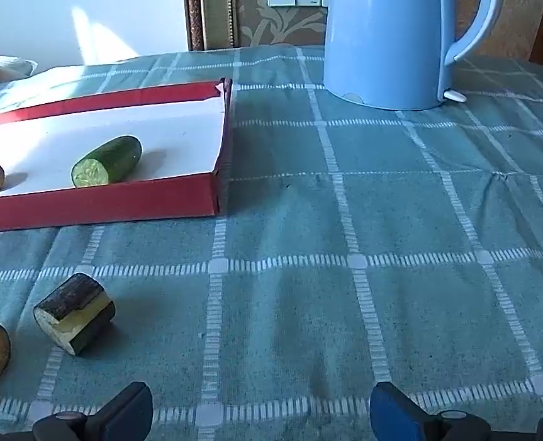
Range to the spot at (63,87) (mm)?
594 millimeters
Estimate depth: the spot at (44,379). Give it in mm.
221 millimeters
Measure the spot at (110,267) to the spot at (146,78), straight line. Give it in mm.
378 millimeters
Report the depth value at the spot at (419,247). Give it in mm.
304 millimeters
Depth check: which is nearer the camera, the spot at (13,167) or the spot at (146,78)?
The spot at (13,167)
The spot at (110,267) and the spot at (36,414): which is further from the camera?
The spot at (110,267)
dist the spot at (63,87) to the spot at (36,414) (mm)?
514 millimeters
